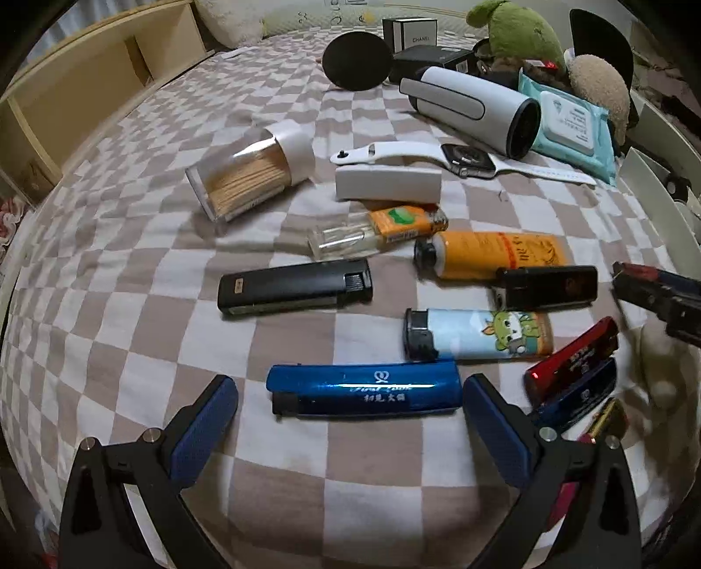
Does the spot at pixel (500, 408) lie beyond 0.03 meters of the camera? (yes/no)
Yes.
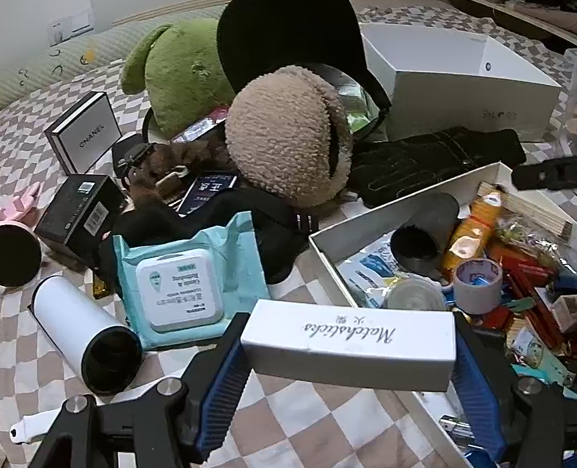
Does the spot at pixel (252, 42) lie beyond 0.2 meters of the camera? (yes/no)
Yes.
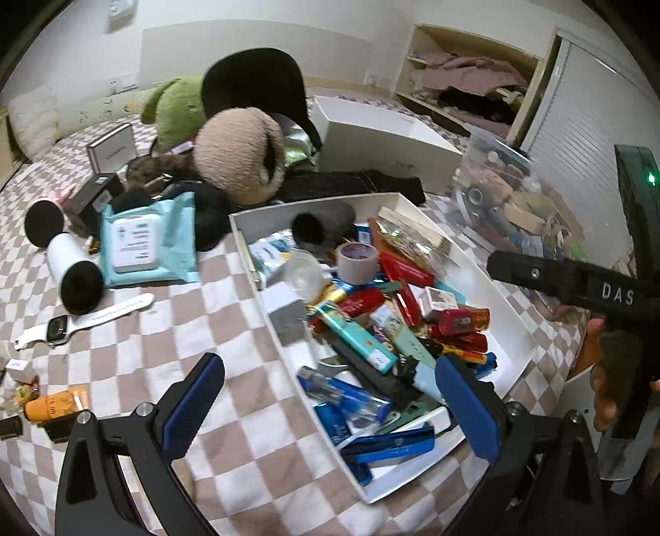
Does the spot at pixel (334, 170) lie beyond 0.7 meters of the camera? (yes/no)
No.
